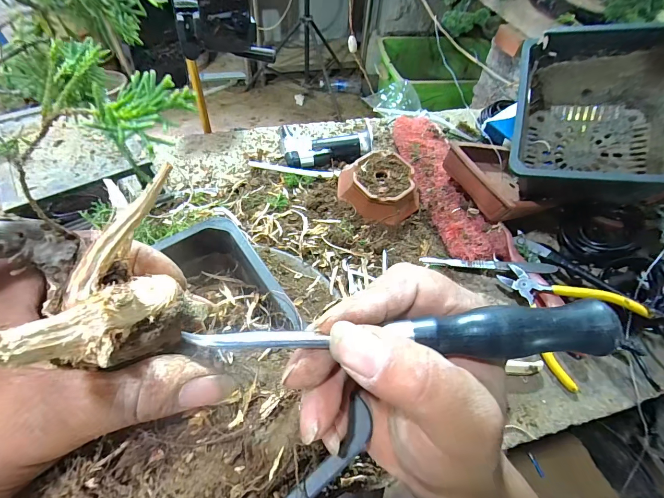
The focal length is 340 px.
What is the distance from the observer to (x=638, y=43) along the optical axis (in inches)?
14.67

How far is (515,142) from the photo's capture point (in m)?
0.371

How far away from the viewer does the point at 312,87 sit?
5.999 feet

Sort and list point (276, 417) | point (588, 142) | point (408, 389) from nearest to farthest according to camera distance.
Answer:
1. point (408, 389)
2. point (276, 417)
3. point (588, 142)

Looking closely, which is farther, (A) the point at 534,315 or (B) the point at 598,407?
(B) the point at 598,407

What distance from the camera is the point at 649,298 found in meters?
0.341

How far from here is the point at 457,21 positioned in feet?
3.352

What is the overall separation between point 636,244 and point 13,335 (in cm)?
53.2

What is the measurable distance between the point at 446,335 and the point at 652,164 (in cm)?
45.2

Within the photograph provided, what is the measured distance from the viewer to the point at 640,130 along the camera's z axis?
43.4 centimetres

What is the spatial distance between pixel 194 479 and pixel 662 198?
22.59 inches

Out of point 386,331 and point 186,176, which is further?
point 186,176

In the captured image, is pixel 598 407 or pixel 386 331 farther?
pixel 598 407

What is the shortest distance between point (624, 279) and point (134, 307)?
476mm

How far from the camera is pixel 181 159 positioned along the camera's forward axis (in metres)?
0.483

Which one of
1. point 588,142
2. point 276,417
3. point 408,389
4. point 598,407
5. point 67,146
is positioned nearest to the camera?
point 408,389

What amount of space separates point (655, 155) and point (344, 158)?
375 millimetres

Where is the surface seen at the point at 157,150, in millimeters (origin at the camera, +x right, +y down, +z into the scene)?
(-248, -140, 486)

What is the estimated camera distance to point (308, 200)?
17.13 inches

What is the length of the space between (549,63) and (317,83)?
1.590m

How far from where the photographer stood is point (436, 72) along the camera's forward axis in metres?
1.661

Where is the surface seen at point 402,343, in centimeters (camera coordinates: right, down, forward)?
(2.7, 3.7, 13.2)

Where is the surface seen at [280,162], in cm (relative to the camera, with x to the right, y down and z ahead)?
(-7.4, -12.4, 49.1)
